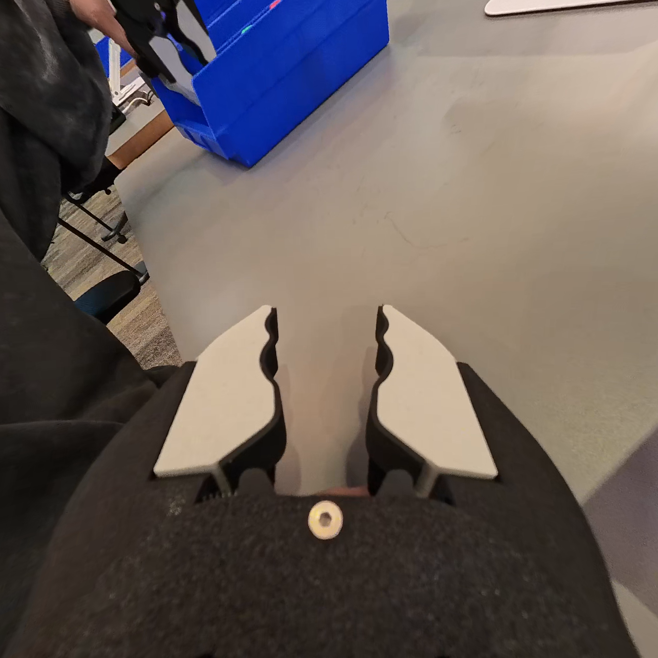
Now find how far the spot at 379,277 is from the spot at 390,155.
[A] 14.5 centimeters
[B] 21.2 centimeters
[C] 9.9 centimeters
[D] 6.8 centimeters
A
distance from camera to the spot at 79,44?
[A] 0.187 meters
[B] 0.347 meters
B
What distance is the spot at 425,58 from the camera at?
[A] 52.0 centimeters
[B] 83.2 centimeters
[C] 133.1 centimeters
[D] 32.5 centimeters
D
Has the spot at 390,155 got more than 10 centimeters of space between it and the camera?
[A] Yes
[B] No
A
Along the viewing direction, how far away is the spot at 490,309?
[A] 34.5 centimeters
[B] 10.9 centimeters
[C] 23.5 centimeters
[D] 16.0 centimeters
D
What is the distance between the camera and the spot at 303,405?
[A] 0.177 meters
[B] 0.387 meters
A
